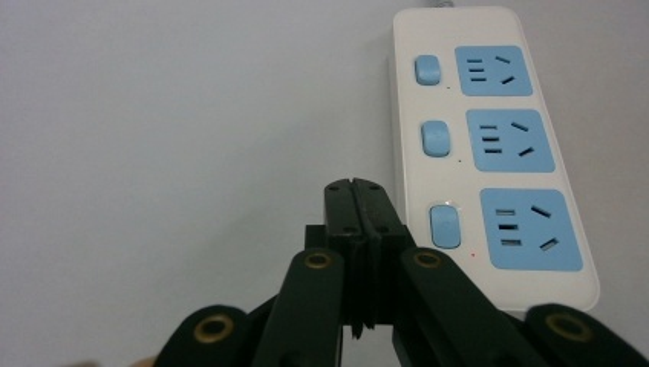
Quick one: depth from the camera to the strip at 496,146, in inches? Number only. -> 6.0
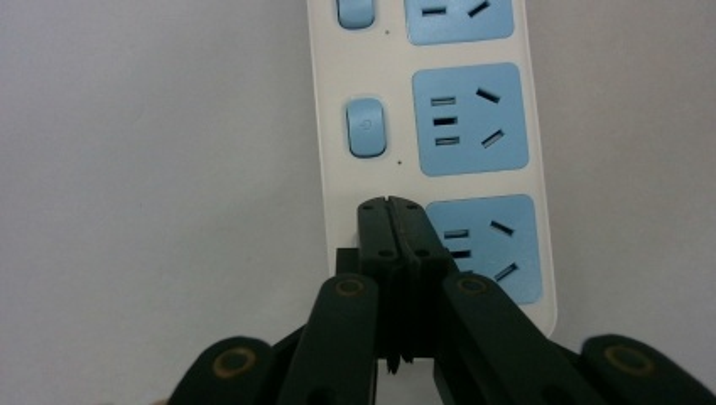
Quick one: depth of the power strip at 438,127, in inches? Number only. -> 4.6
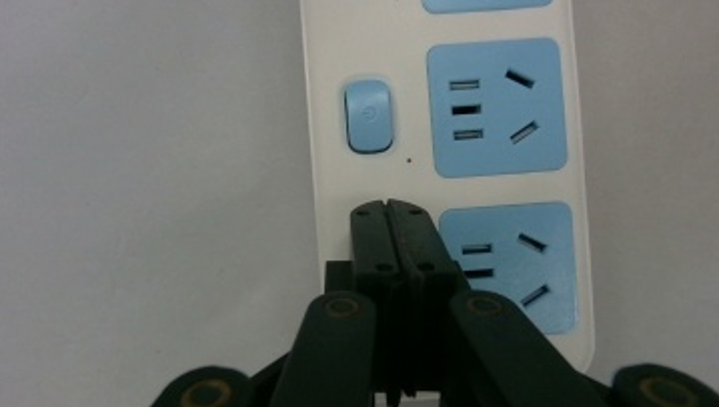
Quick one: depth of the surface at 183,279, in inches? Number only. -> 5.5
